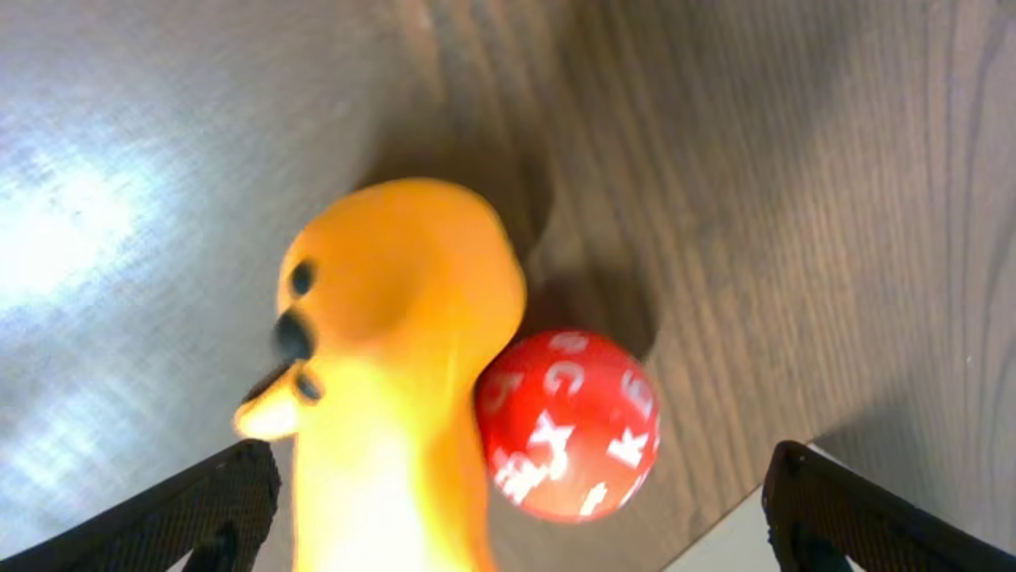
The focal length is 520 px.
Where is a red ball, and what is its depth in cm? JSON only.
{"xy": [565, 399], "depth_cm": 15.9}
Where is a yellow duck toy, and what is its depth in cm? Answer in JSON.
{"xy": [404, 283], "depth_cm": 12.6}
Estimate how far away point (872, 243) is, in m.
0.253
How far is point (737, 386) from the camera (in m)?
0.256
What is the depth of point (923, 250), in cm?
26.5
